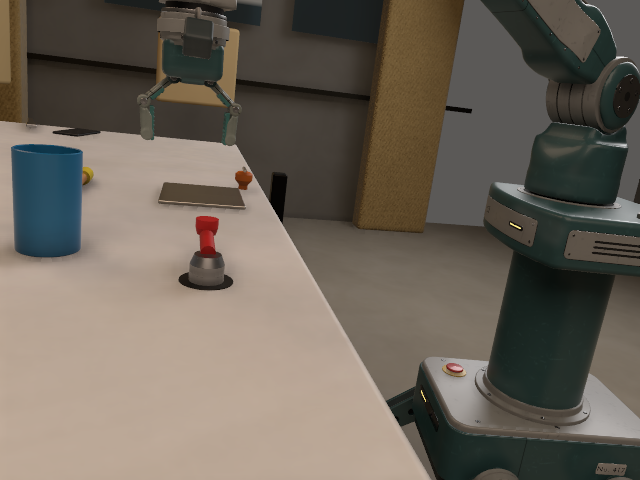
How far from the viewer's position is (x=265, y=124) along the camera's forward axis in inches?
158.56

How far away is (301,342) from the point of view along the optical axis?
46.2cm

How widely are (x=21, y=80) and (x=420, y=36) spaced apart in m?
2.631

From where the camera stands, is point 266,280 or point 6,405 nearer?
point 6,405

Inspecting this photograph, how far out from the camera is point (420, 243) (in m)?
3.974

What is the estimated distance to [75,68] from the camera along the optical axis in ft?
12.023

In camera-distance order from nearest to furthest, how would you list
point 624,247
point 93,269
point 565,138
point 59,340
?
point 59,340 → point 93,269 → point 624,247 → point 565,138

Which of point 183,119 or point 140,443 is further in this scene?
point 183,119

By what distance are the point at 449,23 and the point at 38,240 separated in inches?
150.70

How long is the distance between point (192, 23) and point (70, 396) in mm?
304

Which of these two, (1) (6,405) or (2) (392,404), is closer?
(1) (6,405)

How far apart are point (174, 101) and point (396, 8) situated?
1.767 meters

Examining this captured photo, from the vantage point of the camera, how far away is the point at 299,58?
12.955ft

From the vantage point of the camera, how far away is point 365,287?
290.7cm

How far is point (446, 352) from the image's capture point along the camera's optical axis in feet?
7.400

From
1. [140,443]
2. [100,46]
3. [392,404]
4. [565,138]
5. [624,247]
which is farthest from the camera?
[100,46]

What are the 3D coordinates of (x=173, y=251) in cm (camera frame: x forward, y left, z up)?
(65.7, 17.4, -1.4)

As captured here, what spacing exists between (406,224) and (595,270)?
3463mm

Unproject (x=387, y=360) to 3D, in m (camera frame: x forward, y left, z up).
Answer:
(2.121, -0.260, -0.463)

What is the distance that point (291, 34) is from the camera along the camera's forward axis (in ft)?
12.769

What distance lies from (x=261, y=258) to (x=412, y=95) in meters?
3.534

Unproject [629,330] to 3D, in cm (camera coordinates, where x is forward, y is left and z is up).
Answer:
(276.6, -155.1, -45.4)

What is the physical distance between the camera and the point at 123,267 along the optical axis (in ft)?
1.915
